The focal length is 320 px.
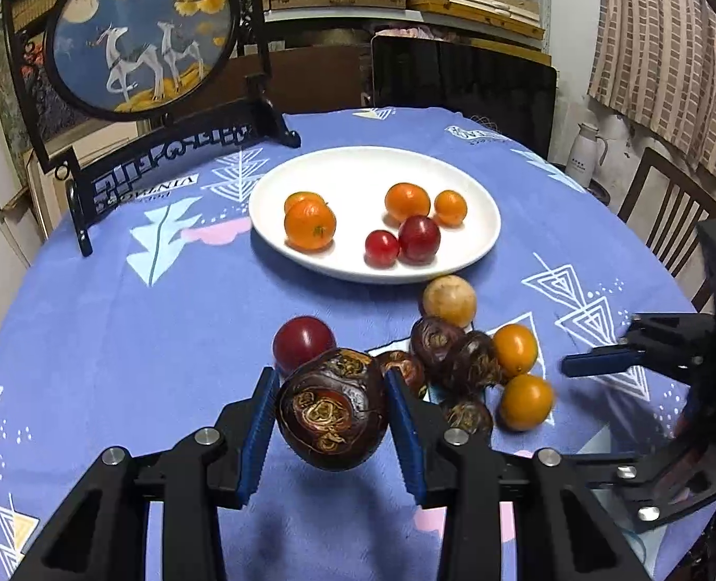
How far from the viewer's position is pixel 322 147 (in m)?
0.499

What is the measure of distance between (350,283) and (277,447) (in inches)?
5.78

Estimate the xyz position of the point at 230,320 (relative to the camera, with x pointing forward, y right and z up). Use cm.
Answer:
(23.9, -10.0, -2.4)

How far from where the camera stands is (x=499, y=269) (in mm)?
288

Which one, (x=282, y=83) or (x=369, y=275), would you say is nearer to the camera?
(x=369, y=275)

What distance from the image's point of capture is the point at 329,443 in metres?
0.098

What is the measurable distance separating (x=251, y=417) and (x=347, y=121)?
2.108ft

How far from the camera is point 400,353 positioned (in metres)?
0.198

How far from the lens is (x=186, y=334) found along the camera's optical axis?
0.744ft

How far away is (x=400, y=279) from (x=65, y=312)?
34.0 cm

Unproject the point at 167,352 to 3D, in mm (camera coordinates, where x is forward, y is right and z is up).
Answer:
(213, -146, -48)

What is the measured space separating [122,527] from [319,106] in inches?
51.57

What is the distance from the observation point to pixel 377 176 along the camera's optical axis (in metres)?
0.393

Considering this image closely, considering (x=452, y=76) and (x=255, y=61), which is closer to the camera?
(x=255, y=61)

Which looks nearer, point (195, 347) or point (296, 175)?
point (195, 347)

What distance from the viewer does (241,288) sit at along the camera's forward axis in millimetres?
263

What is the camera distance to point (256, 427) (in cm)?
8.2

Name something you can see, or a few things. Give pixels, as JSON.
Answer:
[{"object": "dark brown water chestnut", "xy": [332, 416]}, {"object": "plate", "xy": [481, 236]}]
